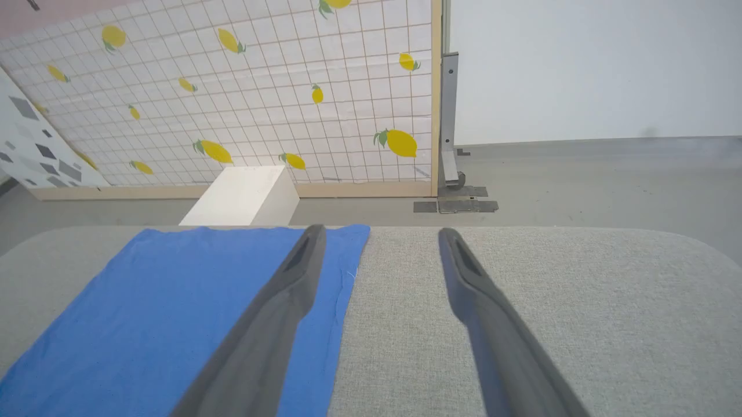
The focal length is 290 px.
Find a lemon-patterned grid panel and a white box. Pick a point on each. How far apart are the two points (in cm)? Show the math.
Lemon-patterned grid panel: at (260, 87), depth ≈ 73.6 cm
White box: at (244, 197), depth ≈ 81.6 cm
Offset in the image plane ≈ 29.1 cm
Depth offset = 81.6 - 73.6 = 8.0 cm
Total distance = sqrt(offset in the image plane^2 + depth offset^2) = sqrt(29.1^2 + 8.0^2) = 30.2 cm
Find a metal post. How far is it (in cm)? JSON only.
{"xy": [449, 116], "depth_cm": 88.7}
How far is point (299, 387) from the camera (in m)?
0.232
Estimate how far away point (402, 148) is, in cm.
80.4
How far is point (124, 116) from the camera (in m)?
0.854
